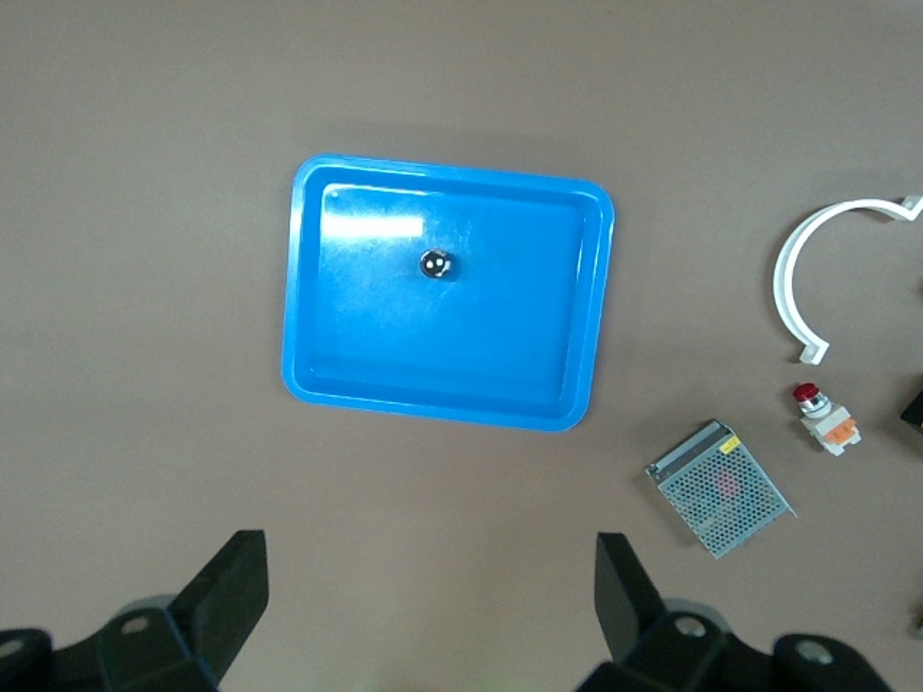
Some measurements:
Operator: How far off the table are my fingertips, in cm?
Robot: 46.4
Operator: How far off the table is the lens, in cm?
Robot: 61.8
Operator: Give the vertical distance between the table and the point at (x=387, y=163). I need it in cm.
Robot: 2.6
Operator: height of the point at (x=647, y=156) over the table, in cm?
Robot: 0.0
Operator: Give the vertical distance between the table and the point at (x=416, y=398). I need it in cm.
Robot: 1.6
